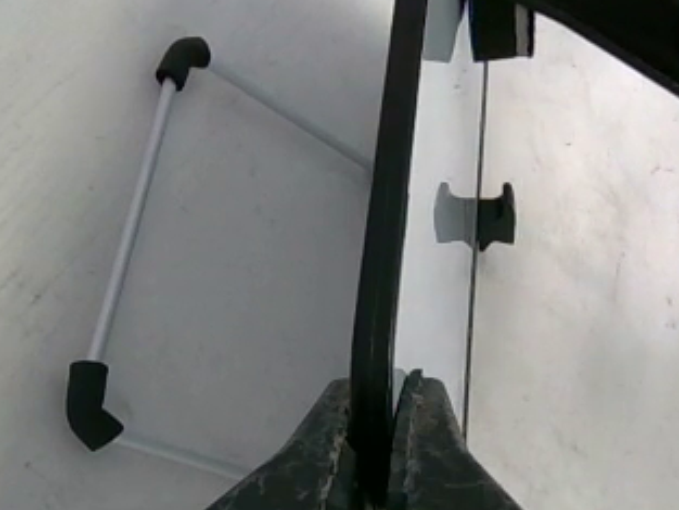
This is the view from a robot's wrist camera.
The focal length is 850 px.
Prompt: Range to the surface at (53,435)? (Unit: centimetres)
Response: It's roughly 24.5 centimetres from the lens.

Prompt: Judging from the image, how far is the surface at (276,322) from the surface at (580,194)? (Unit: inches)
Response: roughly 9.6 inches

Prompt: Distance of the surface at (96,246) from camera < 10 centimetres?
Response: nope

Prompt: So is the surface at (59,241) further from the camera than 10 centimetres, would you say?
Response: yep

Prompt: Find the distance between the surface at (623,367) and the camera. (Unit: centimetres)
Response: Approximately 44.8 centimetres.

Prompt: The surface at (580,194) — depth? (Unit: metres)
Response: Somewhere near 0.484 metres.

